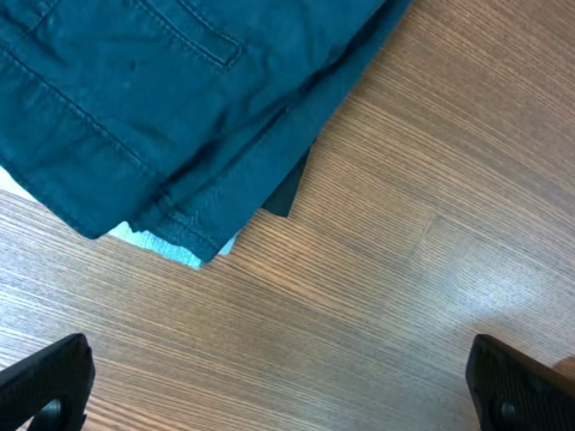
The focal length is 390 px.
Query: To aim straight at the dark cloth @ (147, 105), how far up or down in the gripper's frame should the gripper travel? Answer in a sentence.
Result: In the gripper's frame, the dark cloth @ (147, 105) sits relative to its pointing line, up or down, at 4.3 cm up.
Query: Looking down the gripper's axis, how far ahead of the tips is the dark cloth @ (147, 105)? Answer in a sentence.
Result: The gripper's remaining advance to be level with the dark cloth @ (147, 105) is 9.4 cm.
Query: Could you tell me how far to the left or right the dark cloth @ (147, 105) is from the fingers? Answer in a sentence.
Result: With respect to the gripper tips, the lateral displacement of the dark cloth @ (147, 105) is 5.6 cm left.
